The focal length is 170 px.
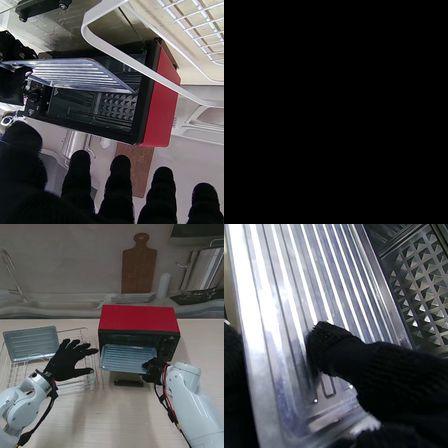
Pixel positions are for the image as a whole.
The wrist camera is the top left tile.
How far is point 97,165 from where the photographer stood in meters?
0.693

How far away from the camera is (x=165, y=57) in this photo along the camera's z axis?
0.969 ft

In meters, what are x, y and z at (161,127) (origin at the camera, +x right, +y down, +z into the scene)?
(0.094, 0.029, 0.318)

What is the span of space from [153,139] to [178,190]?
297mm

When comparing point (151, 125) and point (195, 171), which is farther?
point (195, 171)

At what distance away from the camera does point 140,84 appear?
278 millimetres

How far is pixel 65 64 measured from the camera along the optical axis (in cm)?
24.0

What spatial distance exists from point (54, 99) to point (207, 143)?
1.427 ft

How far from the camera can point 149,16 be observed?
0.248 metres

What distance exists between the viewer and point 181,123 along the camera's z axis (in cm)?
50.6

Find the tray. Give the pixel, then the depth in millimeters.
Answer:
[71,73], 276 millimeters

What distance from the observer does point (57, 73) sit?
0.295m

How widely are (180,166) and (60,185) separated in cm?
62.4

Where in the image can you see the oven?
[155,102]

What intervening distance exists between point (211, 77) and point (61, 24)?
339 millimetres

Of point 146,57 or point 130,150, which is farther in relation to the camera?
point 130,150

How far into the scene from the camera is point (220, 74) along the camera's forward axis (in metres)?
0.355

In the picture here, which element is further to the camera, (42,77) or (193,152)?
(193,152)

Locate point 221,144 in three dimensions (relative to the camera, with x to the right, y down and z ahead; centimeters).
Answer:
(30.1, 8.9, 44.7)
